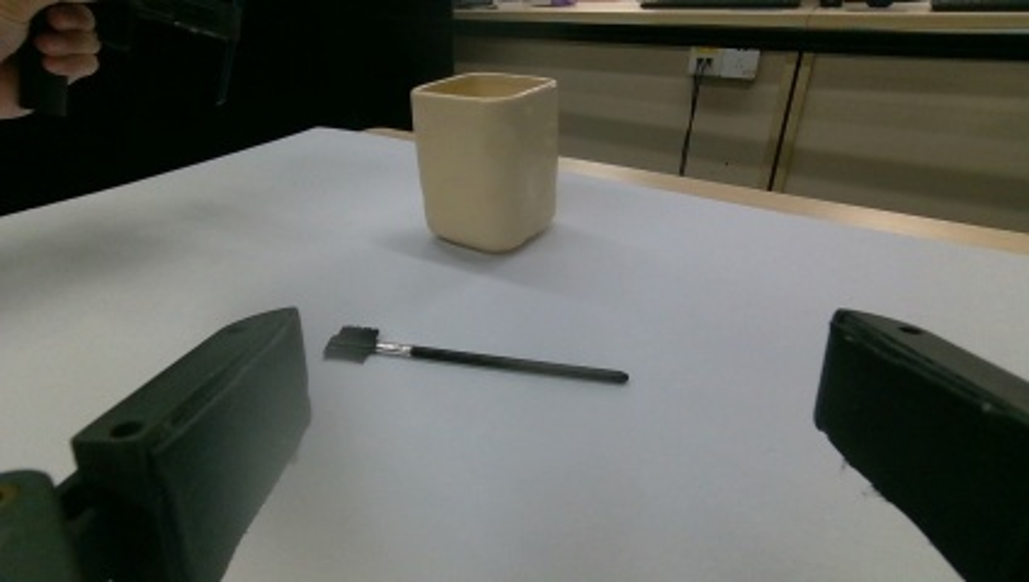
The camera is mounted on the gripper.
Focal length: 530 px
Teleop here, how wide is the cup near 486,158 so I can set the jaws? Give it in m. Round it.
0.10m.
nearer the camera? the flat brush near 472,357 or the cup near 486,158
The flat brush.
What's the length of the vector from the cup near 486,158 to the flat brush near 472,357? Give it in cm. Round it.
13cm.
